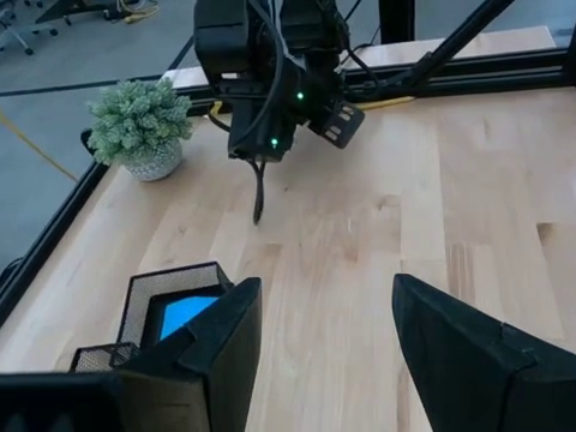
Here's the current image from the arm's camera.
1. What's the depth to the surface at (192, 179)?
The camera is 605mm from the surface at (192, 179).
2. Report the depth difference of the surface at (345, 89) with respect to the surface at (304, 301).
Around 217mm deeper.
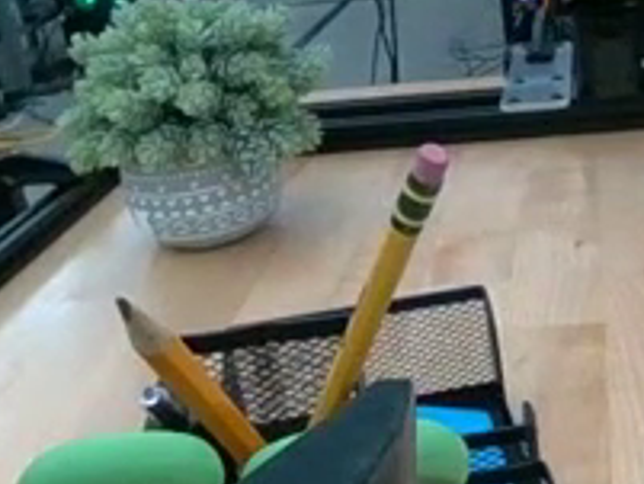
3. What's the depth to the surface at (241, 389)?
The camera is 416mm from the surface at (241, 389).
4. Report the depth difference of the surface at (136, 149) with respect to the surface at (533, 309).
Around 92mm deeper.
